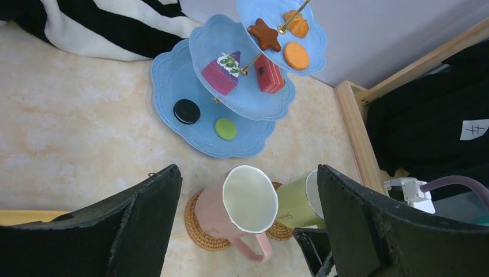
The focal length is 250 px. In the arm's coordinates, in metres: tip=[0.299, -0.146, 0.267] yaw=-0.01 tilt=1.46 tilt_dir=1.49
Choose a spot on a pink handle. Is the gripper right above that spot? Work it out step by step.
Pink handle: at (259, 258)
Spot straight below the gripper: (146, 238)
Offset right in the image ≈ 0.118 m
Offset up in the image ≈ -0.024 m
Image right, in the arm's axes = (cos(yaw), sin(yaw)) = (cos(-0.01), sin(-0.01)) = (1.000, -0.010)
Image up, in the arm's axes = (-sin(yaw), cos(yaw)) = (0.010, 1.000)
Move = offset right × image right + offset up × image up = 0.118 × (1.000, -0.010) + (-0.024) × (0.010, 1.000) = (0.118, -0.025) m
New position = tip + move = (0.299, -0.146) + (0.118, -0.025) = (0.417, -0.171) m
Length of the move = √(0.118² + (-0.025)²) = 0.121 m
Lined up (within 0.02 m)? 0.121 ≥ 0.02, so no
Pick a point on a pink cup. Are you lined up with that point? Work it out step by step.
Pink cup: at (236, 205)
Spot straight below the gripper: (146, 238)
Offset right in the image ≈ 0.105 m
Offset up in the image ≈ 0.049 m
Image right, in the arm's axes = (cos(yaw), sin(yaw)) = (cos(-0.01), sin(-0.01)) = (1.000, -0.010)
Image up, in the arm's axes = (-sin(yaw), cos(yaw)) = (0.010, 1.000)
Move = offset right × image right + offset up × image up = 0.105 × (1.000, -0.010) + 0.049 × (0.010, 1.000) = (0.105, 0.048) m
New position = tip + move = (0.299, -0.146) + (0.105, 0.048) = (0.404, -0.098) m
Length of the move = √(0.105² + 0.048²) = 0.115 m
Lined up (within 0.02 m)? 0.115 ≥ 0.02, so no
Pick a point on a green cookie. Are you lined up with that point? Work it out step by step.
Green cookie: at (225, 126)
Spot straight below the gripper: (146, 238)
Offset right in the image ≈ 0.096 m
Offset up in the image ≈ 0.208 m
Image right, in the arm's axes = (cos(yaw), sin(yaw)) = (cos(-0.01), sin(-0.01)) = (1.000, -0.010)
Image up, in the arm's axes = (-sin(yaw), cos(yaw)) = (0.010, 1.000)
Move = offset right × image right + offset up × image up = 0.096 × (1.000, -0.010) + 0.208 × (0.010, 1.000) = (0.098, 0.207) m
New position = tip + move = (0.299, -0.146) + (0.098, 0.207) = (0.397, 0.061) m
Length of the move = √(0.098² + 0.207²) = 0.229 m
Lined up (within 0.02 m)? 0.229 ≥ 0.02, so no
